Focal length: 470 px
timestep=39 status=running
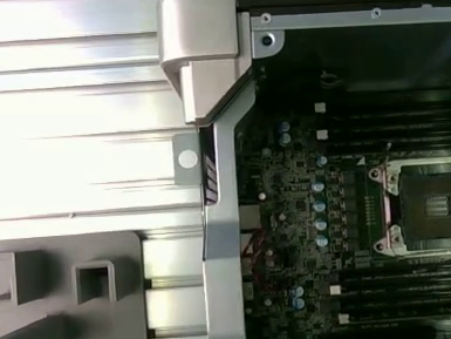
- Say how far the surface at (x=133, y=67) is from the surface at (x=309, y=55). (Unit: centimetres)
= 16.8
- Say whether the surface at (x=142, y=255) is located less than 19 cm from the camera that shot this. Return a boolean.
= false
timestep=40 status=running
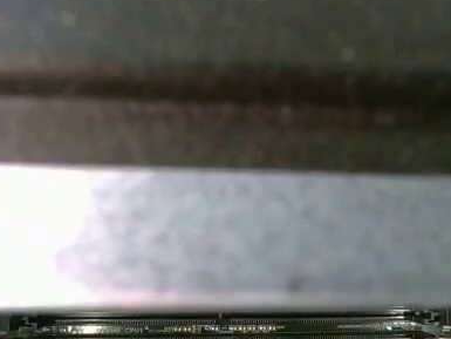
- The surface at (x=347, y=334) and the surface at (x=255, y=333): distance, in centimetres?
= 3.4
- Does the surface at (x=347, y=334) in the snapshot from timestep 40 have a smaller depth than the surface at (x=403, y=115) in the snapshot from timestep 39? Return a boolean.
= true
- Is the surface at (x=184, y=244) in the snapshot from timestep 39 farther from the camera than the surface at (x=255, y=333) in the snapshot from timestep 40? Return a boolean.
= true
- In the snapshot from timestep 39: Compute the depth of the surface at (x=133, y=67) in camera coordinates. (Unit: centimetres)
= 39.0
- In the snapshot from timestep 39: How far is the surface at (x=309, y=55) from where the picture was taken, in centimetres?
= 27.5
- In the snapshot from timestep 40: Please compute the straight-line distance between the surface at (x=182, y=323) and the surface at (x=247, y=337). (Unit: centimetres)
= 2.4
